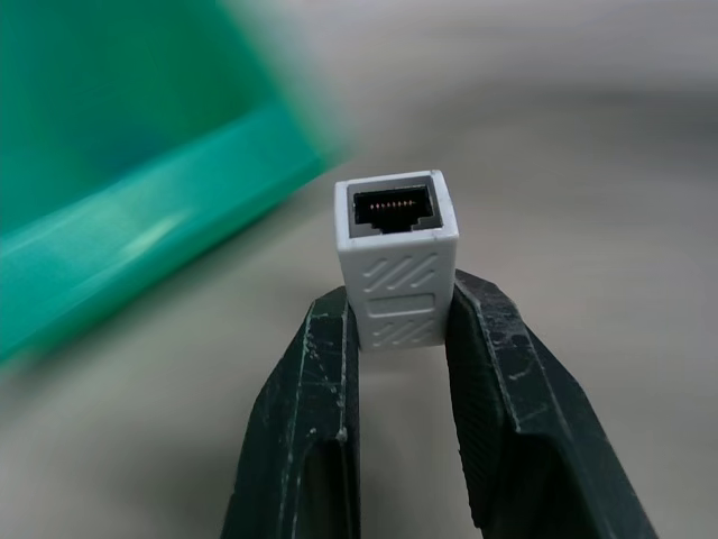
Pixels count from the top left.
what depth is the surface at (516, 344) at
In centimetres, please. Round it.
Its depth is about 7 centimetres.

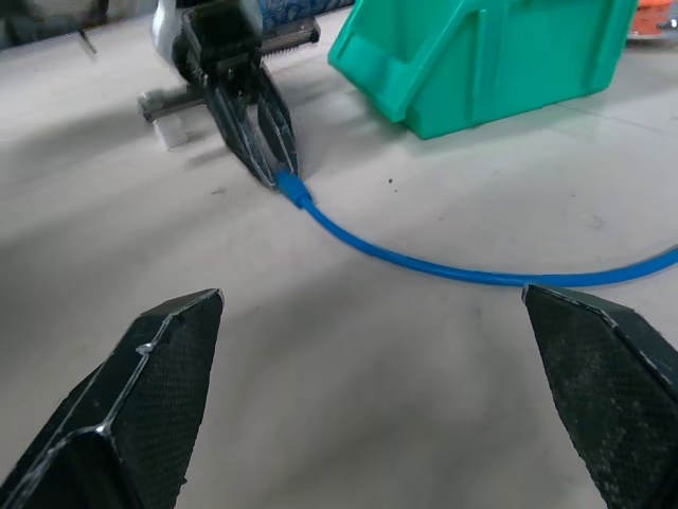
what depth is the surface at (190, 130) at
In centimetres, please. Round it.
Its depth is about 30 centimetres.

